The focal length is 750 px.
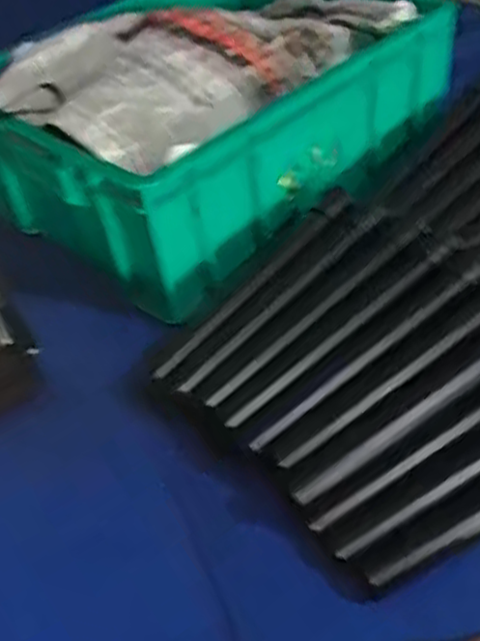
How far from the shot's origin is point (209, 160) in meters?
0.579

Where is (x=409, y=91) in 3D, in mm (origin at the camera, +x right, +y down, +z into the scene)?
(164, -221, 731)

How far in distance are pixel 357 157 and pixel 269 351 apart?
27.4 centimetres

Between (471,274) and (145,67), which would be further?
(145,67)

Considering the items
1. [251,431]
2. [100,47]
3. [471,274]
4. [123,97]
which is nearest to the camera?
[251,431]

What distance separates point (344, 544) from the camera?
452 mm

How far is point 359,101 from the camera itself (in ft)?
2.258

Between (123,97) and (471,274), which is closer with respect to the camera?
(471,274)

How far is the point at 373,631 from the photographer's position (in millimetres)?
424

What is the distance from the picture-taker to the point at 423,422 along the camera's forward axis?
1.614ft

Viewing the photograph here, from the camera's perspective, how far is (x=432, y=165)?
2.314 feet

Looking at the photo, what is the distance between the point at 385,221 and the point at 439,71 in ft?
0.720

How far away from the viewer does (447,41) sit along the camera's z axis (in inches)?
29.04

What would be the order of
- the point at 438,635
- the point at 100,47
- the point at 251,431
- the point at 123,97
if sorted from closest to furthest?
the point at 438,635 < the point at 251,431 < the point at 123,97 < the point at 100,47

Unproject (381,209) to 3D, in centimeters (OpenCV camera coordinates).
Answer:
(12.2, -9.5, 64.3)

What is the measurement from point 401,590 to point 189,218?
31.8 cm

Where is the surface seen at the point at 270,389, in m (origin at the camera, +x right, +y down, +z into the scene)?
(0.022, 0.048, 0.525)

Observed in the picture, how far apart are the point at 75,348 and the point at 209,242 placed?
0.483ft

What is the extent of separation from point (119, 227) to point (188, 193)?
7.4 centimetres

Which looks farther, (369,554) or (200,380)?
(200,380)

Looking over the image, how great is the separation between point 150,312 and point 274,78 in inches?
9.55

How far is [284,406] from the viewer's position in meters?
0.513

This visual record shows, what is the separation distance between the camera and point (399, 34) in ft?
2.235
